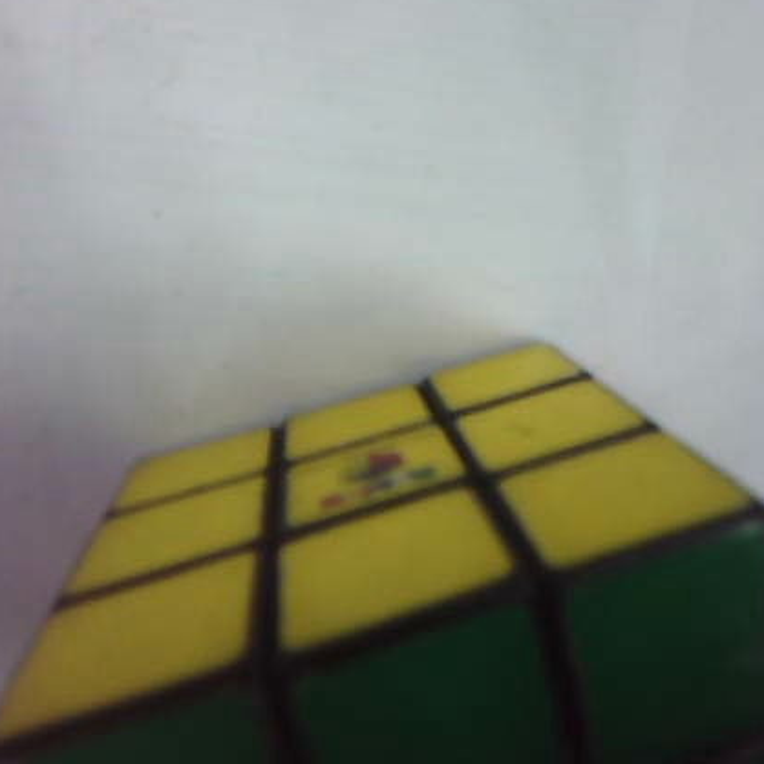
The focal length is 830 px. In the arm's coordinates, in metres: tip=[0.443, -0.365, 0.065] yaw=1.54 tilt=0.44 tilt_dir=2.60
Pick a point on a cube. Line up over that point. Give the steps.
Cube: at (472, 563)
Where the gripper would land: (400, 581)
Gap right in the image ≈ -0.001 m
Gap up in the image ≈ 0.023 m
Image right, in the arm's axes = (cos(yaw), sin(yaw)) = (cos(1.54), sin(1.54)) = (0.031, 1.000)
Image up, in the arm's axes = (-sin(yaw), cos(yaw)) = (-1.000, 0.031)
Move = gap right × image right + gap up × image up = -0.001 × (0.031, 1.000) + 0.023 × (-1.000, 0.031) = (-0.023, 0.000) m
New position = tip + move = (0.443, -0.365) + (-0.023, 0.000) = (0.420, -0.365) m
Distance to move = √((-0.023)² + 0.000²) = 0.023 m
Lined up already (within 0.02 m)? 0.023 ≥ 0.02, so no
